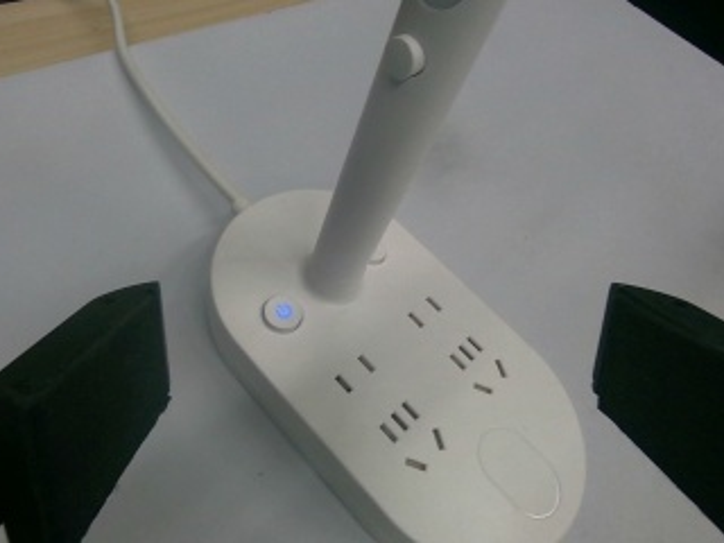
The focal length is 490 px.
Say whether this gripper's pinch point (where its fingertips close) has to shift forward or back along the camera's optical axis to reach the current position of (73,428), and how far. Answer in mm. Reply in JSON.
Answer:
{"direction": "back", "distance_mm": 50}

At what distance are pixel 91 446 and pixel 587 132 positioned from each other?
0.396 meters

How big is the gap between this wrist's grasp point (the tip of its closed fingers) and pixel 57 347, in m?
0.066

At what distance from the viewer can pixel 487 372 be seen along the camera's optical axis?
20.7 cm

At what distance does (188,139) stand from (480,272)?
17.4 cm

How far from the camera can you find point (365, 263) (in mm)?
189

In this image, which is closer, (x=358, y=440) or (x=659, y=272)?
(x=358, y=440)

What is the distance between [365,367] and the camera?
19.2 centimetres

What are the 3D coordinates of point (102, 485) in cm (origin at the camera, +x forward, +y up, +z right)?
(7.2, -3.2, -3.9)

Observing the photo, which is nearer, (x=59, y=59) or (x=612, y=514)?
(x=612, y=514)

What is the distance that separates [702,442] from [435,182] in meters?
0.245

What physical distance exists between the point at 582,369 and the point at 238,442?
177 millimetres

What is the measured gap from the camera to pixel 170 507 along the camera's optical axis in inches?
6.87

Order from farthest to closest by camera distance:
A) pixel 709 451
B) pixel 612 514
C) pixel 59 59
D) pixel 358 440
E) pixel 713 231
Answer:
pixel 713 231 → pixel 59 59 → pixel 612 514 → pixel 358 440 → pixel 709 451

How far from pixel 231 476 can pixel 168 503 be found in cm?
2.4

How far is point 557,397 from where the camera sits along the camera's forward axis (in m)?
0.209

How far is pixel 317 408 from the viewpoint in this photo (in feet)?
0.586

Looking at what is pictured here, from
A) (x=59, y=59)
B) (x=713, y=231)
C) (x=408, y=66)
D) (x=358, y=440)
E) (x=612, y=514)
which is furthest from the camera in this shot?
(x=713, y=231)

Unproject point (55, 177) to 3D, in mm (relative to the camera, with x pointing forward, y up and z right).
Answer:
(232, 46, -151)

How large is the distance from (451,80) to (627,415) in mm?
82

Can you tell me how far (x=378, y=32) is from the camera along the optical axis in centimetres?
37.6

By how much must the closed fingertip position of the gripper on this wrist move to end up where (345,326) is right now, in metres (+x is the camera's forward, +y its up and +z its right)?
(0.086, -0.015, -0.010)

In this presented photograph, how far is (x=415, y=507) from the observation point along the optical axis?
169mm

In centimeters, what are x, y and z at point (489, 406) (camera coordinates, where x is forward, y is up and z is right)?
(19.8, -5.4, 5.1)

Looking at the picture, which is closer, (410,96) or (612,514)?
(410,96)

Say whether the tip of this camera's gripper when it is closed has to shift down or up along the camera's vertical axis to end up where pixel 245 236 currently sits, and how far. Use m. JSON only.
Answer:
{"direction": "up", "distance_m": 0.023}

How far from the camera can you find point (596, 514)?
21.9 cm
